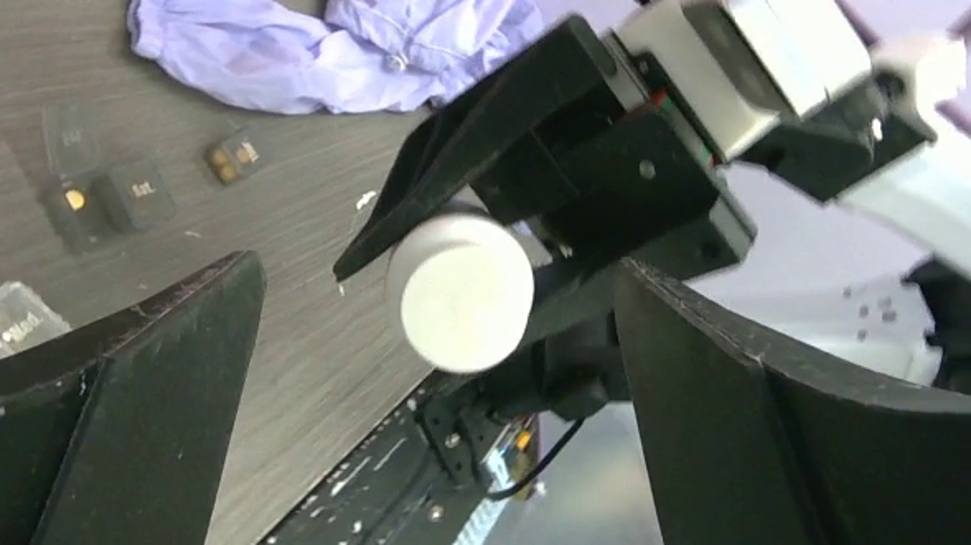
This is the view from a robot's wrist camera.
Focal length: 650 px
[request] Please estimate the fingertips' distance from the cap at pixel (457, 272). Use inches.
[reply] Approx. 1.7 inches
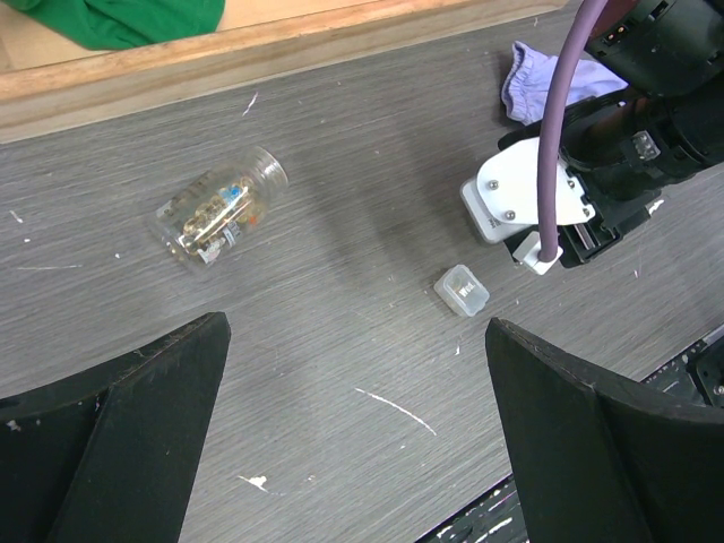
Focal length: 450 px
[request] Please estimate the fingertips' distance from the bottle at pixel (199, 225). Use inches.
[reply] Approx. 7.0 inches
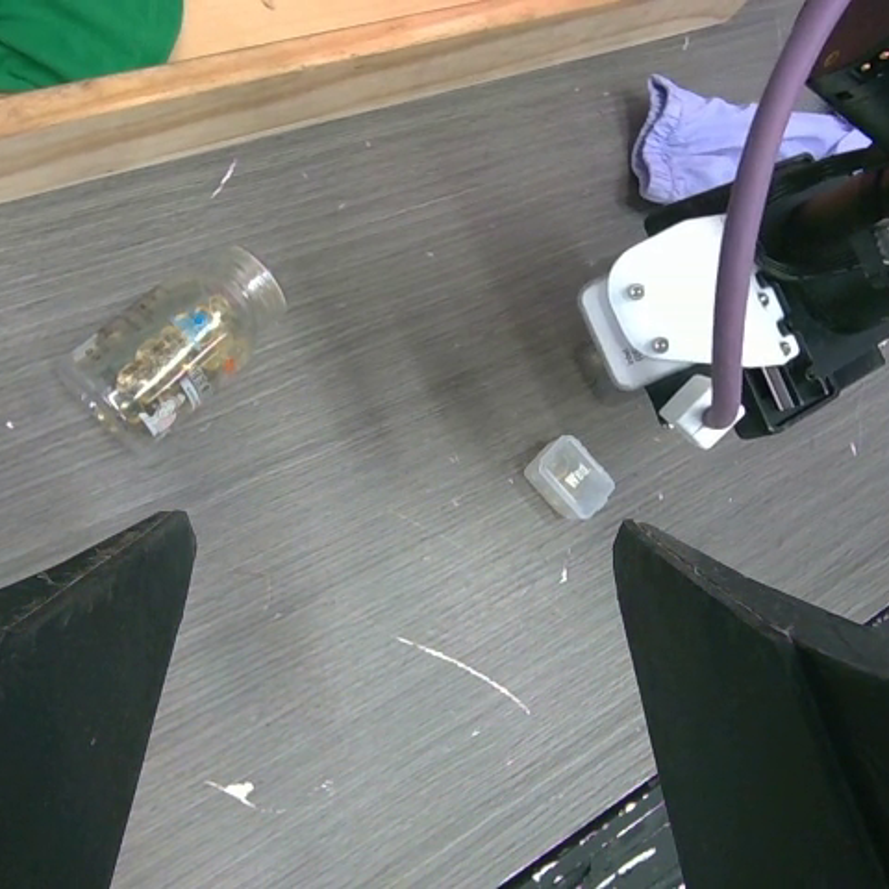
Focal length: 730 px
[request] Please estimate the fingertips' distance from the bottle at pixel (158, 360). Use inches.
[reply] Approx. 7.2 inches
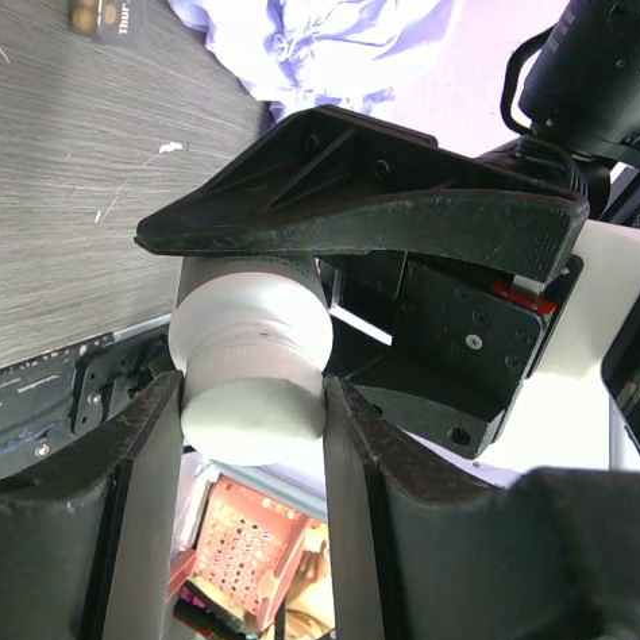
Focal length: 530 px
[request] Please estimate the fingertips' distance from the bottle at pixel (251, 323). Use inches.
[reply] Approx. 0.8 inches
